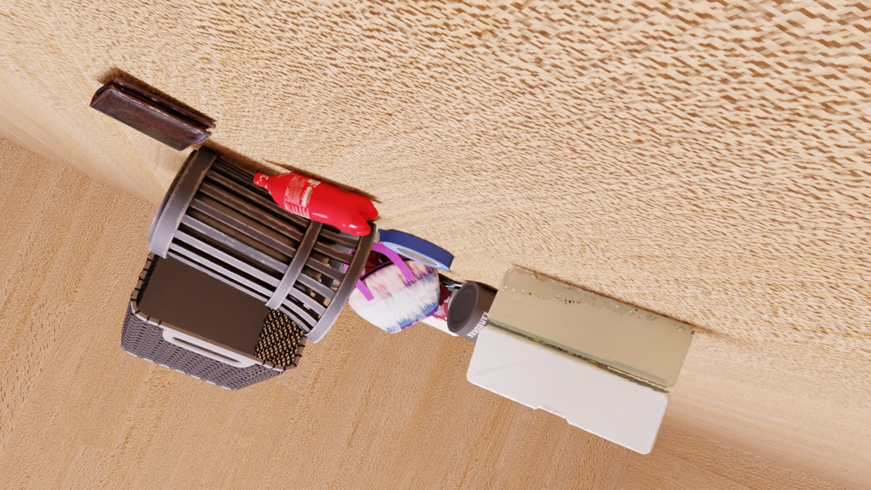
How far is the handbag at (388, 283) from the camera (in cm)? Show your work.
Opposite edges: (361, 276), (436, 312)
Real span ~ 11.9 cm
Span in the image = sqrt((436 - 361)**2 + (312 - 276)**2) = 83 px
Focal length ~ 690 px
Distance = focal length * real span / span in the image = 690 * 11.9 / 83 = 98.9 cm
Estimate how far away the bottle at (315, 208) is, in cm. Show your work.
Opposite edges: (254, 175), (374, 219)
Real span ~ 13.3 cm
Span in the image = sqrt((374 - 254)**2 + (219 - 175)**2) = 128 px
Distance = focal length * real span / span in the image = 690 * 13.3 / 128 = 71.7 cm
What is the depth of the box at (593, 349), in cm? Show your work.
Opposite edges: (487, 316), (675, 384)
Real span ~ 20.2 cm
Span in the image = sqrt((675 - 487)**2 + (384 - 316)**2) = 200 px
Distance = focal length * real span / span in the image = 690 * 20.2 / 200 = 69.7 cm
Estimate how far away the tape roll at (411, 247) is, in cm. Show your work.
Opposite edges: (378, 235), (452, 262)
Real span ~ 9.9 cm
Span in the image = sqrt((452 - 378)**2 + (262 - 235)**2) = 79 px
Distance = focal length * real span / span in the image = 690 * 9.9 / 79 = 86.5 cm
